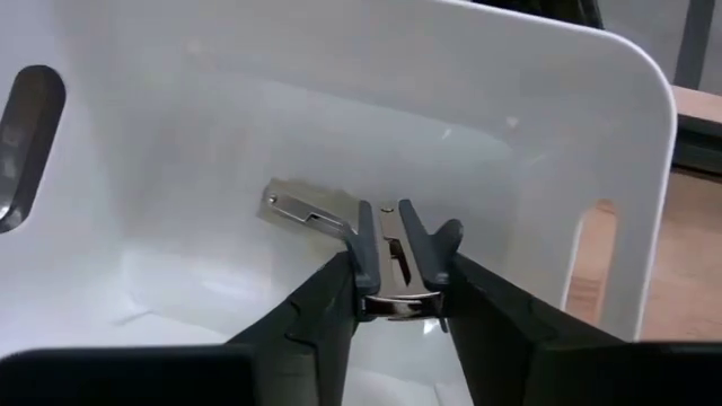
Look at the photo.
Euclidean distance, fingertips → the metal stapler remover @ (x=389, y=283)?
1.3cm

